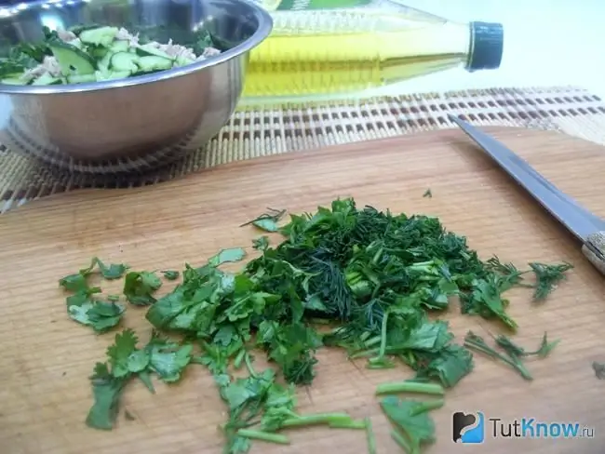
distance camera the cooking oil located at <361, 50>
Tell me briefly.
Estimated at 61 cm.
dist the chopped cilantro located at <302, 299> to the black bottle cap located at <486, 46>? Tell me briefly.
Straight line: 27 cm.
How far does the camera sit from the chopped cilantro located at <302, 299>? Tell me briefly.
41 cm.
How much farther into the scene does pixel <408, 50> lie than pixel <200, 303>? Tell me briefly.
Estimated 21 cm.
